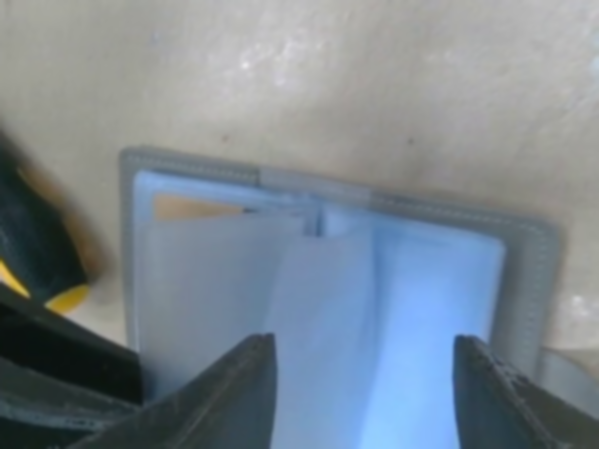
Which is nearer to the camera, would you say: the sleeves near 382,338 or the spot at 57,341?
The spot at 57,341 is in front.
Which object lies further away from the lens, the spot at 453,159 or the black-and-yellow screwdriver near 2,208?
The black-and-yellow screwdriver near 2,208 sits farther back.
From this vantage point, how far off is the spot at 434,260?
19.8 cm from the camera.
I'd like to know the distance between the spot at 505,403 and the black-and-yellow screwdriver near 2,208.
22.3 cm
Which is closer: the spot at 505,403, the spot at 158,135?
The spot at 505,403, by the look of it.
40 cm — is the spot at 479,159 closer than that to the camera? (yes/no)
Yes.
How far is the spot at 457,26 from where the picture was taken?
Roughly 18.9 cm from the viewpoint.
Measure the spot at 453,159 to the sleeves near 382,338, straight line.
About 6.1 cm apart.
